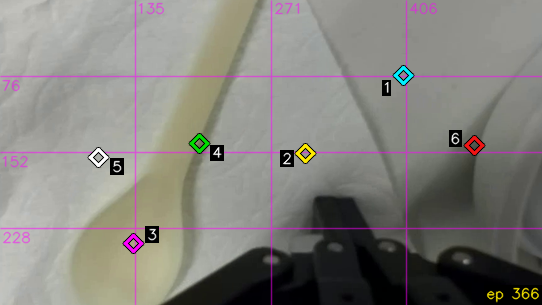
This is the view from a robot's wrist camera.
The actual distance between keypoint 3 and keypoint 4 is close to 4.3 cm.
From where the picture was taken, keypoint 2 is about 15.7 cm away.
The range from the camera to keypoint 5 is 14.7 cm.
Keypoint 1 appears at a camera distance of 15.9 cm.
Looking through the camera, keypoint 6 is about 17.2 cm away.
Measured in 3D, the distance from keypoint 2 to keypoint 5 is 6.9 cm.
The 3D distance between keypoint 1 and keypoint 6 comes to 4.0 cm.
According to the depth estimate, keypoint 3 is 15.7 cm from the camera.
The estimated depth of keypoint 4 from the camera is 15.1 cm.
